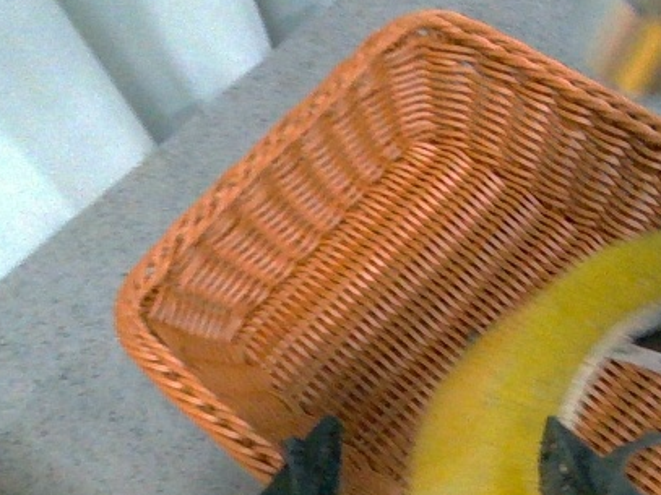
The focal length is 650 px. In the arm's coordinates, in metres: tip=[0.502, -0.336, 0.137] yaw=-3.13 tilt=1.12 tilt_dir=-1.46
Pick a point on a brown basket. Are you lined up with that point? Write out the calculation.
Brown basket: pixel (455, 166)
Spot straight below the gripper: (443, 472)
Gap right in the picture: about 0.007 m
Gap up in the picture: about 0.237 m
Picture right, in the arm's axes = (cos(yaw), sin(yaw)) = (cos(-3.13), sin(-3.13)) = (-1.000, -0.012)
Picture up, in the arm's axes = (-sin(yaw), cos(yaw)) = (0.012, -1.000)
Move = gap right * picture right + gap up * picture up = 0.007 * (-1.000, -0.012) + 0.237 * (0.012, -1.000) = (-0.004, -0.237) m
Target = tip + move = (0.502, -0.336) + (-0.004, -0.237) = (0.498, -0.573) m
Length of the move = sqrt((-0.004)^2 + (-0.237)^2) = 0.237 m
Lined up (within 0.02 m)? 0.237 >= 0.02, so no
